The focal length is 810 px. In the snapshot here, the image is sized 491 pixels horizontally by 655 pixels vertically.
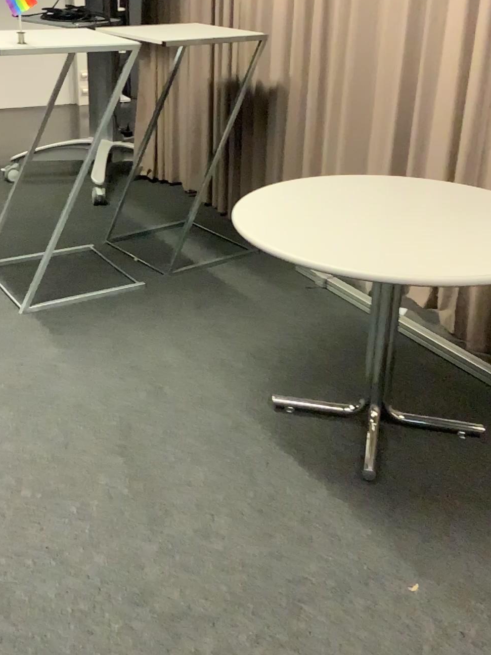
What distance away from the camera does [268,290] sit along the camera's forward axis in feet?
12.1

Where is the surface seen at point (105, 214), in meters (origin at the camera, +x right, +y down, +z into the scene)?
(-0.77, -0.62, 4.43)

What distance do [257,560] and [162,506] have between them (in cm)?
33

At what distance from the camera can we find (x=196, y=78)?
15.6 feet

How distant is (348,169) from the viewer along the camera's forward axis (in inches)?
142

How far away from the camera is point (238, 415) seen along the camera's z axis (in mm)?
2775

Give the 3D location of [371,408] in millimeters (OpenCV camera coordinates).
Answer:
(404, 257, 2663)

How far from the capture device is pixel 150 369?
303 cm

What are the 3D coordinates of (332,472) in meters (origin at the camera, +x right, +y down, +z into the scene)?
(0.26, 0.43, 2.50)

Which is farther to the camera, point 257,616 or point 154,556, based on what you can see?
point 154,556

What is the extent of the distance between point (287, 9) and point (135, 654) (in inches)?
118

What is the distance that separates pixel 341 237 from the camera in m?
2.29

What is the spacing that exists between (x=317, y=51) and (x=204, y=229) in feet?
3.86

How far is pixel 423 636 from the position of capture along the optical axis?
1952 millimetres

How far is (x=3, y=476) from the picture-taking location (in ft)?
7.88

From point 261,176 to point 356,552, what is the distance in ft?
8.14

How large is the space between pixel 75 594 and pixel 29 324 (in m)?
1.54

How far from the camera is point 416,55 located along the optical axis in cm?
314

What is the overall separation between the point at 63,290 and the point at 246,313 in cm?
85
